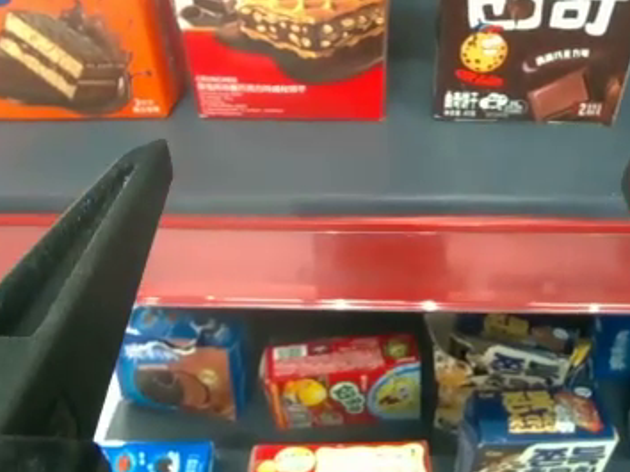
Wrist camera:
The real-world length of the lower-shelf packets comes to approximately one hundred forty-seven millimetres.
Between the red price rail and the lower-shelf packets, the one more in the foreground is the red price rail.
